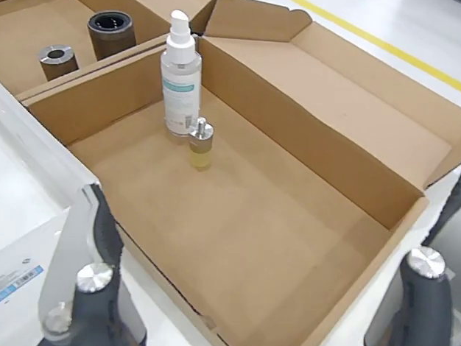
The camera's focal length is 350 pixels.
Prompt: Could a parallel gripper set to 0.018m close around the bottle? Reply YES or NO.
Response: NO

